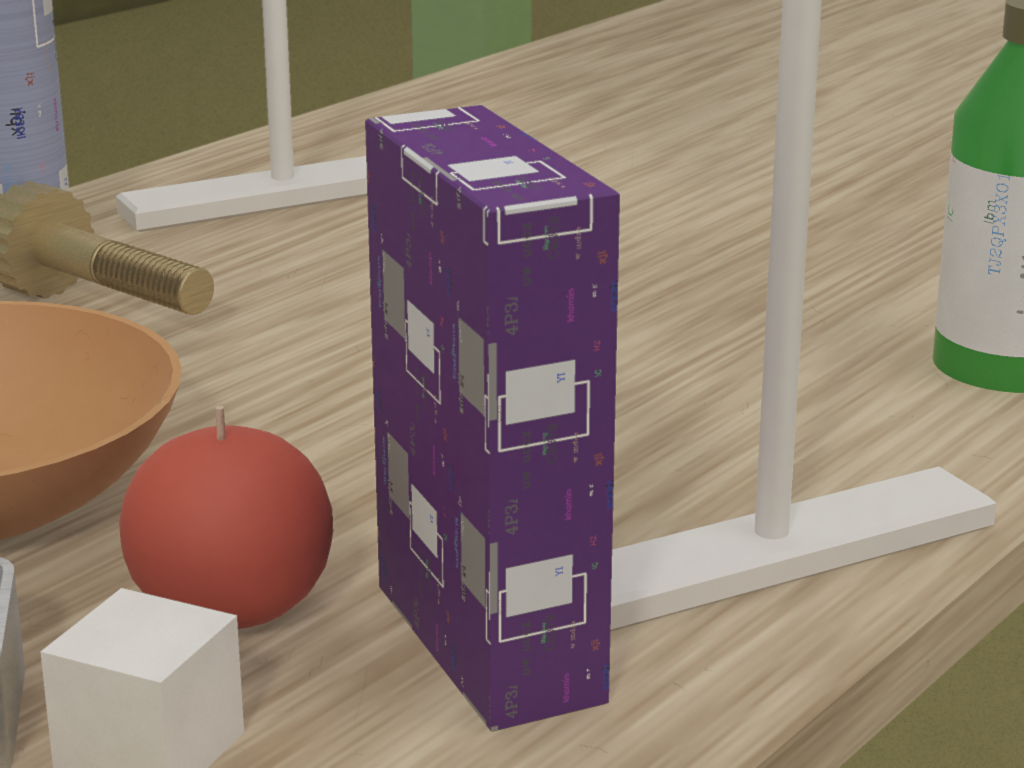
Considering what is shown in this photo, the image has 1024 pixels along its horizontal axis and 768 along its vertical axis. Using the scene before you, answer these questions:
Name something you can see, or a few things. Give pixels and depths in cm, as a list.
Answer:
- box [494, 406]: 52.8 cm

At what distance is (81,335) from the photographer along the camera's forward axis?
0.745 meters

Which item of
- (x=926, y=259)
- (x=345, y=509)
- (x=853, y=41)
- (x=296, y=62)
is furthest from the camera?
(x=296, y=62)

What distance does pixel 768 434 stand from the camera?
63.4cm

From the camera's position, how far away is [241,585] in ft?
1.938

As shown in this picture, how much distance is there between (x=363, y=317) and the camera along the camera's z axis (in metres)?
0.857

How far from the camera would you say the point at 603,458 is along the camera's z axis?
54.8 centimetres

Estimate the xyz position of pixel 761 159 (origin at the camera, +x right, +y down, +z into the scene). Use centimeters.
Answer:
(13.1, -11.8, 106.3)

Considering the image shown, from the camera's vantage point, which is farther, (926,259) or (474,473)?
(926,259)

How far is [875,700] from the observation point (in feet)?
2.002

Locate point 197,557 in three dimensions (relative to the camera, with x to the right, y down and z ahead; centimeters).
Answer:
(-9.1, 5.0, 58.6)

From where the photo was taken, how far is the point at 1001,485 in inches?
27.96

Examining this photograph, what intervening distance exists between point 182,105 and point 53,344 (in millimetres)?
3267

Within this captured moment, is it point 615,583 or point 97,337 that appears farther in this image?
point 97,337

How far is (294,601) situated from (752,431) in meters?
0.216

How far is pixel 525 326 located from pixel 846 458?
0.242 m

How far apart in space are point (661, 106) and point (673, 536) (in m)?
0.548

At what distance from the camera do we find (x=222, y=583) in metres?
0.589
